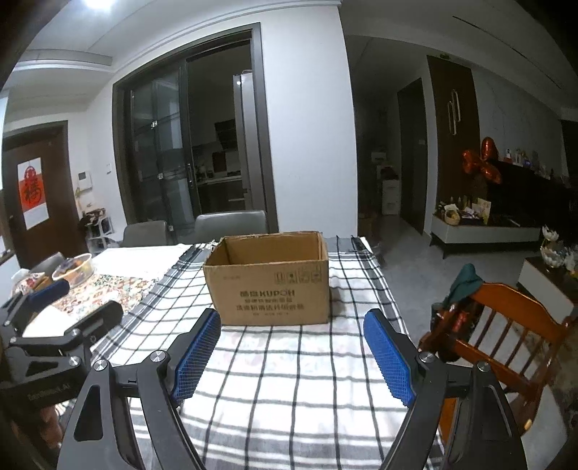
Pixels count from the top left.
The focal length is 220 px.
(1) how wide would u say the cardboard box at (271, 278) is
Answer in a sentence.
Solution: Edge to edge, the cardboard box at (271, 278) spans 0.229 m.
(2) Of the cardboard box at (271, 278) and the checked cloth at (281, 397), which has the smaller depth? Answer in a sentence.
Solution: Comparing the cardboard box at (271, 278) with the checked cloth at (281, 397), the nearer to the camera is the checked cloth.
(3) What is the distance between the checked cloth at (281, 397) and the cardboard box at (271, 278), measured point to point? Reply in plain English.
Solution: Straight-line distance, the checked cloth at (281, 397) to the cardboard box at (271, 278): 0.207 m.
